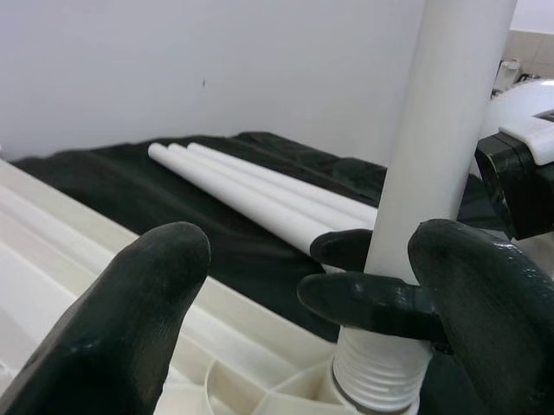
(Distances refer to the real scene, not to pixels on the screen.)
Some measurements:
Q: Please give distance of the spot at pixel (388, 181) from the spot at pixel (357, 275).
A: 4.3 centimetres or so.
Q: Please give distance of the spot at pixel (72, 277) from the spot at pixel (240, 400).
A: 14.8 centimetres or so.
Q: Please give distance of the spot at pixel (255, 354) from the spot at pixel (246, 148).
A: 56.3 centimetres or so.
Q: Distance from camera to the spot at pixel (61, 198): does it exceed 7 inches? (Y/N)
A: Y.
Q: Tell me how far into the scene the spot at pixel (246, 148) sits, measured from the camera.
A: The depth is 74.3 centimetres.
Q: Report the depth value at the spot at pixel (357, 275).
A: Roughly 15.4 centimetres from the viewpoint.
